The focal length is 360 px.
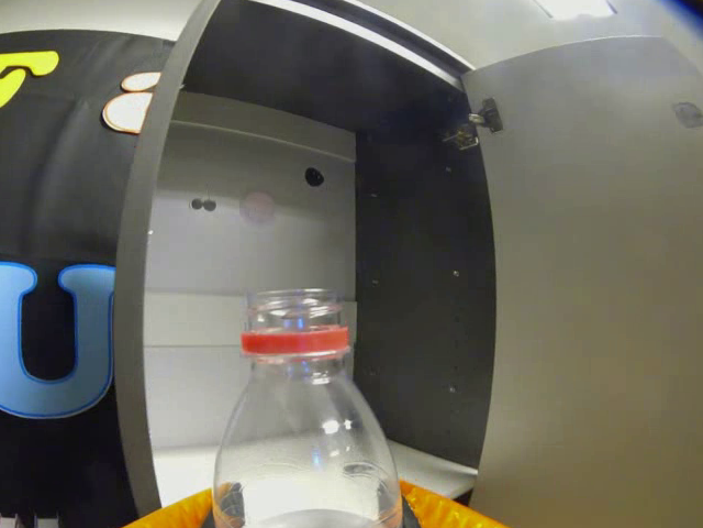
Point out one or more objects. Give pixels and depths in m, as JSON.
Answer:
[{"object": "bottle", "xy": [310, 501], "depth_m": 0.073}, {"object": "open cabinet", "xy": [255, 246], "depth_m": 0.508}]

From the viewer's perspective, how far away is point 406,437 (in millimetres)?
456

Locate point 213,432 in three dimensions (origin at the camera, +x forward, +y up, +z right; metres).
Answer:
(0.406, -0.262, -0.189)

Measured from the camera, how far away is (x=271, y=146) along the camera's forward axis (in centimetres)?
55.9

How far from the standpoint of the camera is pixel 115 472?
0.401 meters

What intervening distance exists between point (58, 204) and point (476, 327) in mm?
690

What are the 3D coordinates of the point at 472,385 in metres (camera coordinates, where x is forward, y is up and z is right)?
(0.387, -0.161, 0.153)

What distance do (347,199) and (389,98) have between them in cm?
22.0

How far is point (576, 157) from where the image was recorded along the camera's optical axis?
0.303 meters

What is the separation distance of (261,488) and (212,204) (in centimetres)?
47.8

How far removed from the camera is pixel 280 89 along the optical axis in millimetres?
498

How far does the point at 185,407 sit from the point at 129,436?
323 millimetres

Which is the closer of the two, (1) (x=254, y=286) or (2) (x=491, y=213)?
(2) (x=491, y=213)

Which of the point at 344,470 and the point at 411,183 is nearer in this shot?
the point at 344,470

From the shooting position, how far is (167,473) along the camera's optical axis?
0.283m

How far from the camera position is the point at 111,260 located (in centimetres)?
50.1

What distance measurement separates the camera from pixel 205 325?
437 millimetres

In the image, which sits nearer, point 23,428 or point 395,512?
point 395,512
